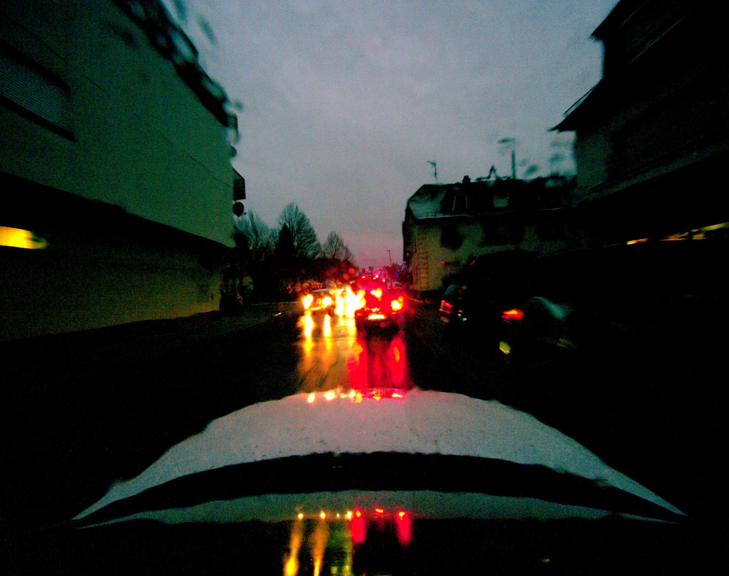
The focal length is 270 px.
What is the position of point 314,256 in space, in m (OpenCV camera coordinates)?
(-6.77, -3.64, 33.42)

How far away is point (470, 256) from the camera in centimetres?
2133

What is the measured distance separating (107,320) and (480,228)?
21433mm

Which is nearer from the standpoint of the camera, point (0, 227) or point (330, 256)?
point (0, 227)

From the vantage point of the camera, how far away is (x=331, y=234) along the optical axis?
174ft

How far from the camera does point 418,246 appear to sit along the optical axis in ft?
73.0

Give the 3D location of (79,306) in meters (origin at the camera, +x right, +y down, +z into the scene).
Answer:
(-7.55, 0.53, 7.10)

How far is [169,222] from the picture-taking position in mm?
9370

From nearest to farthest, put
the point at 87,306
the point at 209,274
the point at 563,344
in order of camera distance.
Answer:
the point at 563,344 < the point at 87,306 < the point at 209,274

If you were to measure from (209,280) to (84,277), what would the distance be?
5.87m

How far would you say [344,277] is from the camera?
7741 cm

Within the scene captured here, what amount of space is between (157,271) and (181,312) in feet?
6.33

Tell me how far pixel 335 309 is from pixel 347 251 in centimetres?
3619

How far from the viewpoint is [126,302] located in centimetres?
848

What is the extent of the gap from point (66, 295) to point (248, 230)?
36.4ft

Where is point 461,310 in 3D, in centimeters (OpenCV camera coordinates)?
(255, 67, 756)

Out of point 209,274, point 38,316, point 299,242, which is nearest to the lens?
point 38,316

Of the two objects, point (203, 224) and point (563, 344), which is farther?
point (203, 224)

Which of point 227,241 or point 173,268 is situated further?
point 227,241

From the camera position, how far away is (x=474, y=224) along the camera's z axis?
2131 cm

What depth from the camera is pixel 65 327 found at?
6745mm

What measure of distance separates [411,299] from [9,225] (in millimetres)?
21941

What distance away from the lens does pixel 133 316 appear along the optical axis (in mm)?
8719
